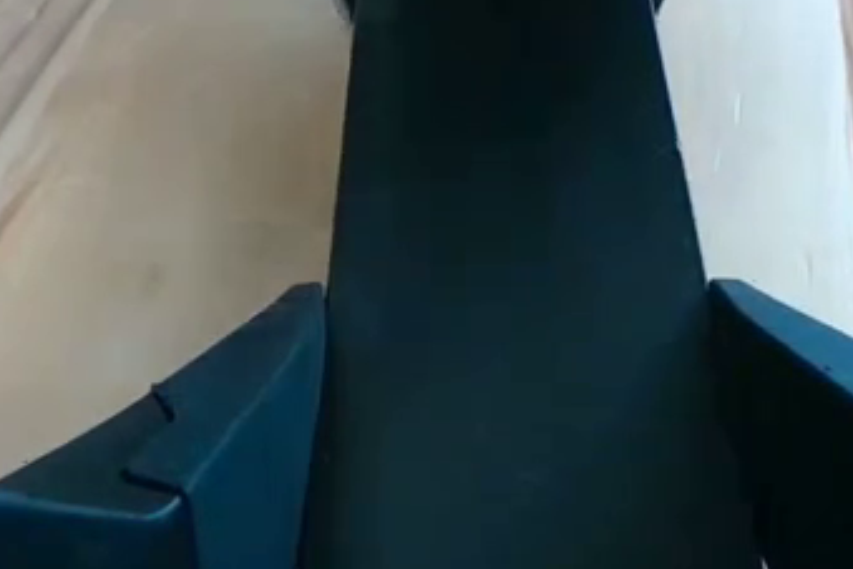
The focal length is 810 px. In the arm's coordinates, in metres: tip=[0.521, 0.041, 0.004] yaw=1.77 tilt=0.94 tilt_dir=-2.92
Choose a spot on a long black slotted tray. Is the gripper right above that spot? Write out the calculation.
Long black slotted tray: at (509, 242)
Going straight down, the gripper lands at: (545, 328)
Error right in the image ≈ -0.005 m
Error up in the image ≈ 0.006 m
Image right, in the arm's axes = (cos(yaw), sin(yaw)) = (cos(1.77), sin(1.77)) = (-0.198, 0.980)
Image up, in the arm's axes = (-sin(yaw), cos(yaw)) = (-0.980, -0.198)
Move = error right × image right + error up × image up = -0.005 × (-0.198, 0.980) + 0.006 × (-0.980, -0.198) = (-0.005, -0.006) m
New position = tip + move = (0.521, 0.041) + (-0.005, -0.006) = (0.516, 0.035) m
Distance to move = √((-0.005)² + (-0.006)²) = 0.008 m
Lined up (within 0.02 m)? 0.008 < 0.02, so yes
